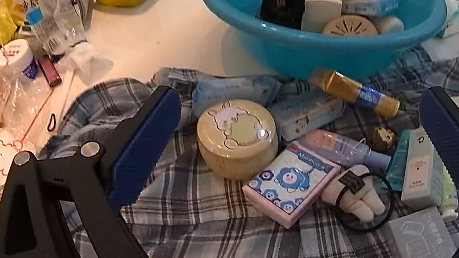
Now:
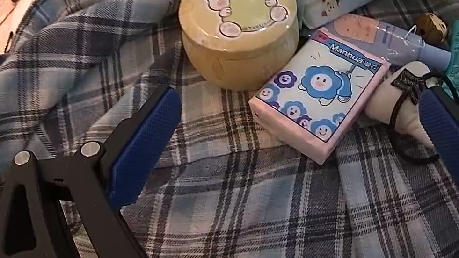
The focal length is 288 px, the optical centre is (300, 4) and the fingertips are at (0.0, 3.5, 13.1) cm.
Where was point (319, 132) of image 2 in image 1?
[285, 208]
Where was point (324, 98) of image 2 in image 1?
[291, 188]
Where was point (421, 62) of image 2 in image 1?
[364, 165]
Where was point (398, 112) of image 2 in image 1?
[342, 198]
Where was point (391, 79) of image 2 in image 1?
[339, 177]
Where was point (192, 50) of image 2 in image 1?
[205, 154]
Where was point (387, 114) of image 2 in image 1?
[334, 199]
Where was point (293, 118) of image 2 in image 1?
[269, 199]
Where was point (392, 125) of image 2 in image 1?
[338, 207]
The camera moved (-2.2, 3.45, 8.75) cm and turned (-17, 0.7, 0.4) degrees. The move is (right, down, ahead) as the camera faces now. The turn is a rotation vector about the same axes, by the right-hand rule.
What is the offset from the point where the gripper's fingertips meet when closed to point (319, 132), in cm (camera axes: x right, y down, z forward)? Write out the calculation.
In image 1: (285, 208)
Lens distortion: too large to triangulate
Estimated depth: about 13.1 cm
Right of the camera: about 1.0 cm
Down from the camera: about 6.3 cm
Offset = (right, down, depth) - fingertips = (1.0, 6.3, 13.1) - (0.0, 3.5, 13.1) = (1.0, 2.8, 0.0) cm
Between the fingers? no
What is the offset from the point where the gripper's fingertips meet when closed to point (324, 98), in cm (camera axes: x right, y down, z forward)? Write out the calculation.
In image 1: (291, 188)
Lens distortion: too large to triangulate
Estimated depth: about 14.5 cm
Right of the camera: about 1.3 cm
Down from the camera: about 4.9 cm
Offset = (right, down, depth) - fingertips = (1.3, 4.9, 14.5) - (0.0, 3.5, 13.1) = (1.3, 1.4, 1.4) cm
Between the fingers? maybe
